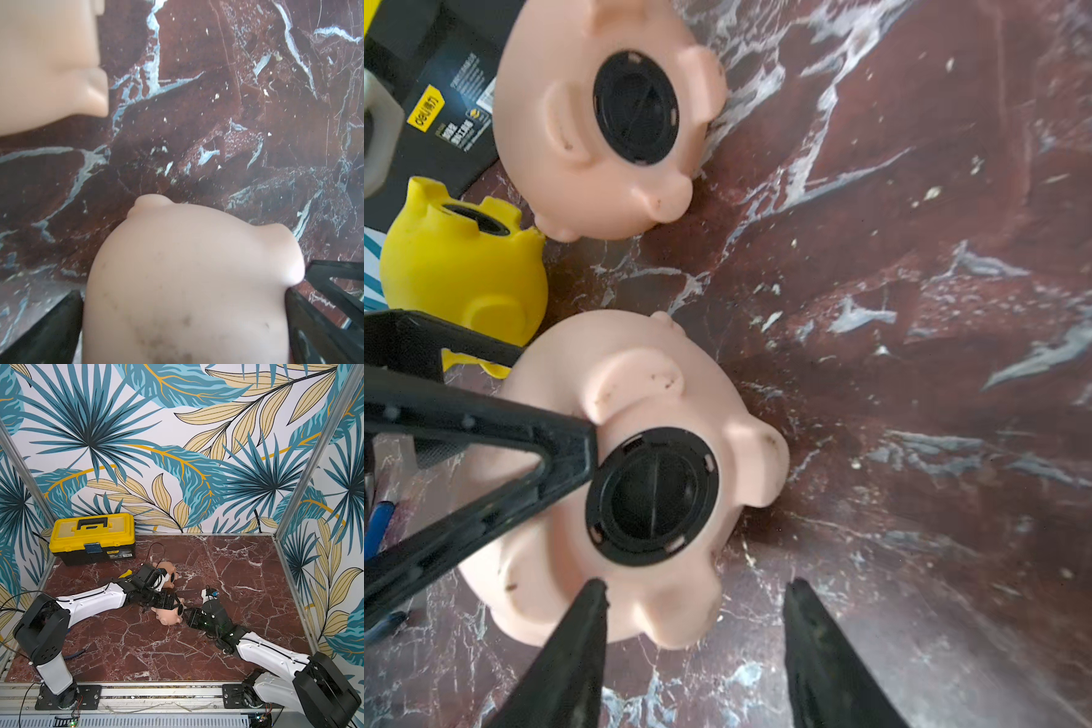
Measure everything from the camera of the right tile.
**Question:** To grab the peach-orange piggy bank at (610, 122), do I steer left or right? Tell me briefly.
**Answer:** That's left.

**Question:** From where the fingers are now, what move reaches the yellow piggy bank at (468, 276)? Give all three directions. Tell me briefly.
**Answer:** 5.5 inches to the left, 0.7 inches up and 7.4 inches forward, gripper frame.

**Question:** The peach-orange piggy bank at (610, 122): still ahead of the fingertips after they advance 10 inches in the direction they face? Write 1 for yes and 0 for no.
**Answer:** 0

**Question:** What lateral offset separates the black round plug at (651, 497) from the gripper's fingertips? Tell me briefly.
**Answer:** 0.5 inches to the left, approximately.

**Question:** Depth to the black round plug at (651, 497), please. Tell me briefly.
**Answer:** Around 5.1 inches.

